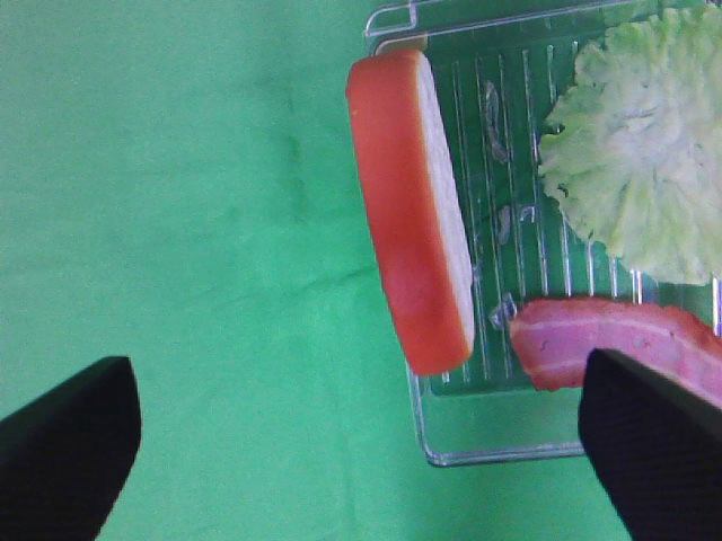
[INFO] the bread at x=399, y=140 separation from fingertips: 6.4cm
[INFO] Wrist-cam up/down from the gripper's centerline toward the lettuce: up
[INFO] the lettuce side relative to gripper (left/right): right
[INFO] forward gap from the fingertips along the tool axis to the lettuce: 15.8cm
